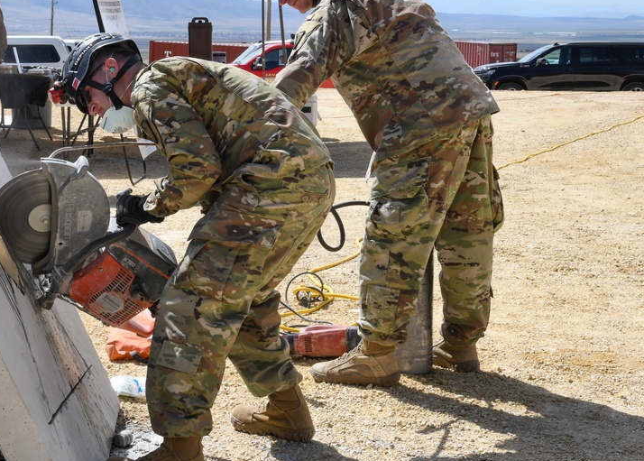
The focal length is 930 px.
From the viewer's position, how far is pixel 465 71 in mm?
4434

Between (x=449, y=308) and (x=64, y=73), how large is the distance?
2.37m

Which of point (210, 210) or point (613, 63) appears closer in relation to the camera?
point (210, 210)

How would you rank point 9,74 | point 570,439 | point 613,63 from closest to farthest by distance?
point 570,439
point 9,74
point 613,63

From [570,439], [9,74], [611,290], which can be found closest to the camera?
[570,439]

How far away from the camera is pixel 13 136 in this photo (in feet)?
49.5

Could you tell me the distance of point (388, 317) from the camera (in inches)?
180

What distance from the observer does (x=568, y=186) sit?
1082 centimetres

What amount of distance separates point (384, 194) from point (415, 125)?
0.36 m

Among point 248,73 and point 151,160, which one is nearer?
point 248,73

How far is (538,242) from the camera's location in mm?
8201

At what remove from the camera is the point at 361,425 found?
14.2ft

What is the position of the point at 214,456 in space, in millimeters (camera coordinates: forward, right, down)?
(3906, -458, 961)

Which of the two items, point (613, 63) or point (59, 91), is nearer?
point (59, 91)

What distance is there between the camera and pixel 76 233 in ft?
11.2

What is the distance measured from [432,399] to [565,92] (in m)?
17.5

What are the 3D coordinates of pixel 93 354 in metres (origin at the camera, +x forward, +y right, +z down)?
(4.21, -1.05, 0.57)

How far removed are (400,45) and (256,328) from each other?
1.55 metres

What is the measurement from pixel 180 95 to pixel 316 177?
584 mm

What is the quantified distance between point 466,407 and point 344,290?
2164 mm

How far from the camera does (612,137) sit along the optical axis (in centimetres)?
1385

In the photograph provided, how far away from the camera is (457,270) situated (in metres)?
4.77

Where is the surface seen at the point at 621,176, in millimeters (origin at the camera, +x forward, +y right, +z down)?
(11334, 3640, -658)
